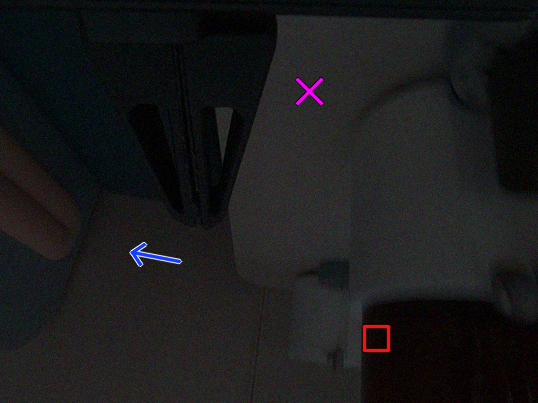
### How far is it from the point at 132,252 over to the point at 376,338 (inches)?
In the real scene, the point at 132,252 and the point at 376,338 are separated by 44.8 inches, point to point.

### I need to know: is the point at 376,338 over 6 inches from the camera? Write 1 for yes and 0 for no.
1

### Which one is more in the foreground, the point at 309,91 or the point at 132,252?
For the point at 309,91 versus the point at 132,252, closer to the camera is the point at 309,91.

